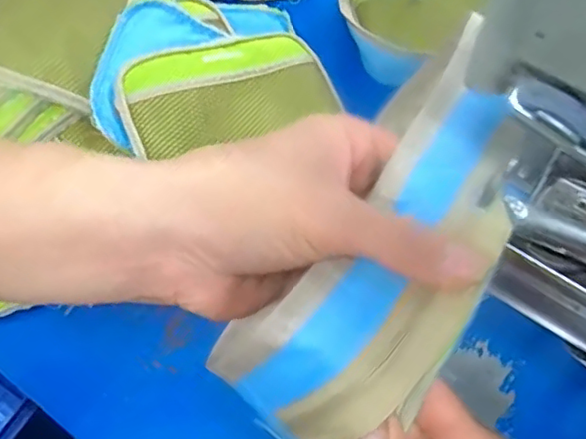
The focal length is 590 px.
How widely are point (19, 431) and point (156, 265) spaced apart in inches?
27.18

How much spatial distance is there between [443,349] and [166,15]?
392mm

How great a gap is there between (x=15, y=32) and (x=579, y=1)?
436 millimetres

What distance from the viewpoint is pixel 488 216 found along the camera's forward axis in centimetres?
23.0

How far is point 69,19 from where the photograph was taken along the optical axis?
47.6 centimetres

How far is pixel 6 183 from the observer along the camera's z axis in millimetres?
216

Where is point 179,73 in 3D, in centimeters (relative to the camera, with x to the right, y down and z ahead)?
(-9.3, -11.9, 48.1)

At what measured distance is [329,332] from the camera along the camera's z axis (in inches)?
8.19

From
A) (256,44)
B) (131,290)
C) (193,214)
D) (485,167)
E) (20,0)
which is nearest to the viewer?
(193,214)

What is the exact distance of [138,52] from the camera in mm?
477

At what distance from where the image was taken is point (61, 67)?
1.532ft

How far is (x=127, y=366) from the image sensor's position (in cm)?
49.1

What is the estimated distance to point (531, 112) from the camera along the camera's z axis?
0.543 ft

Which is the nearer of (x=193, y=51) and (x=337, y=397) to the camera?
(x=337, y=397)

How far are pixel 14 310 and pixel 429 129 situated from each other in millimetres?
397

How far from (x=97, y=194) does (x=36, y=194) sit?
25 millimetres

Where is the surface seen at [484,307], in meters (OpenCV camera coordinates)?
(0.154, 0.071, 0.480)

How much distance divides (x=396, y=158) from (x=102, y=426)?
1.224ft

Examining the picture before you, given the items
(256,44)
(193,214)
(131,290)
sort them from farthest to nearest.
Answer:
(256,44) > (131,290) > (193,214)

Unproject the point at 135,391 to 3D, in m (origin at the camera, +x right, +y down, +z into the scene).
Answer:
(-0.128, 0.140, 0.489)

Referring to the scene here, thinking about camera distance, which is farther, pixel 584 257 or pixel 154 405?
pixel 154 405

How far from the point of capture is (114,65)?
18.48 inches

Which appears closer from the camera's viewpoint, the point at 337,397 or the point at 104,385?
the point at 337,397
